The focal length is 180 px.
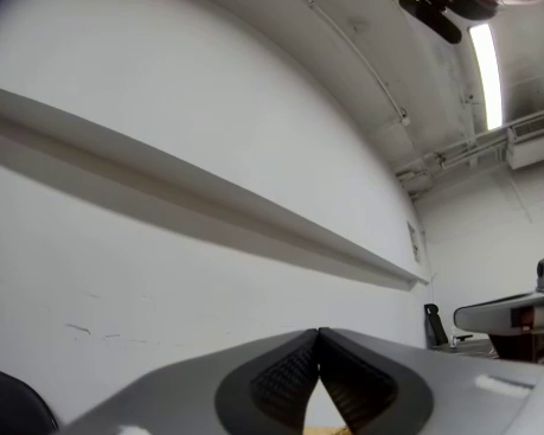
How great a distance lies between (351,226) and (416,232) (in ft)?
6.624

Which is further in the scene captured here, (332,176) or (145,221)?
(332,176)

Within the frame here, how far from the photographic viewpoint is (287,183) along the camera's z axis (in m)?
0.724

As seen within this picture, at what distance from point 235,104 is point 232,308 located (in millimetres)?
793

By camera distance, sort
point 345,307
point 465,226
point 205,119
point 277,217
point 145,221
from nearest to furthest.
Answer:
1. point 145,221
2. point 205,119
3. point 277,217
4. point 345,307
5. point 465,226

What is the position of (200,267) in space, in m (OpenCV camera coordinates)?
(-0.240, 0.158, 0.576)

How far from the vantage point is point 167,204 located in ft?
1.952

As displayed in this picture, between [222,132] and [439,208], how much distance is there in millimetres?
3319

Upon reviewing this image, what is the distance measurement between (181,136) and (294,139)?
0.545m

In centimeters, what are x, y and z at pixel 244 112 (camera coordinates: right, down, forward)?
(-12.7, -44.9, 73.6)

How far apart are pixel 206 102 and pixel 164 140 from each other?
0.260m

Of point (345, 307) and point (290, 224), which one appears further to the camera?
point (345, 307)

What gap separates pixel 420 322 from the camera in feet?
4.717

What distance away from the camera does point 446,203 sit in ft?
6.953

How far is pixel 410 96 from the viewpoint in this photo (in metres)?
1.504

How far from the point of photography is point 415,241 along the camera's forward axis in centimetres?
191.9

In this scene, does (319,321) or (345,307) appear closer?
(319,321)

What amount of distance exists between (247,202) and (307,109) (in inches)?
34.56

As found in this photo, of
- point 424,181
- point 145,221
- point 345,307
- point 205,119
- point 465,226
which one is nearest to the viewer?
point 145,221

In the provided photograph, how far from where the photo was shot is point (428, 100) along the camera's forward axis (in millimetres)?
1439

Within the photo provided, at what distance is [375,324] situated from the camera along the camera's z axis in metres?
0.985

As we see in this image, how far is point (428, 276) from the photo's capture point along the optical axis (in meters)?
1.816

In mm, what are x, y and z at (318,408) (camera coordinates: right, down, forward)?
(160, 847, 512)
